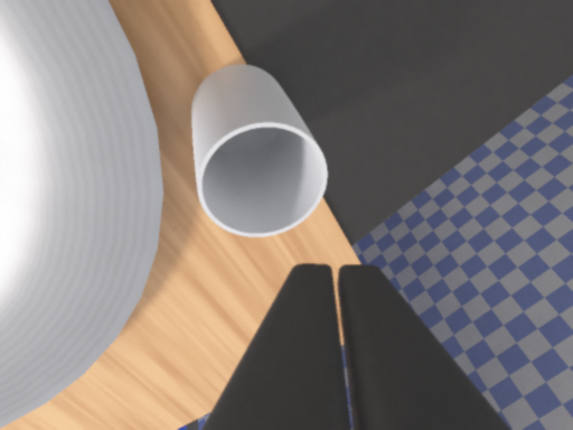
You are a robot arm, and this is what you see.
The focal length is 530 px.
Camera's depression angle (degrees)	54
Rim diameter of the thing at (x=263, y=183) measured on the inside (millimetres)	32
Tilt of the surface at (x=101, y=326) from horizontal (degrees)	10
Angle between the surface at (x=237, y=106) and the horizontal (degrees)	89
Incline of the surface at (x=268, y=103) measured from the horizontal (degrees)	89
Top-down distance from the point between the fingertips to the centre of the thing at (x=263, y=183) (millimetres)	12
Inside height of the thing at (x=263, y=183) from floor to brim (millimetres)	46
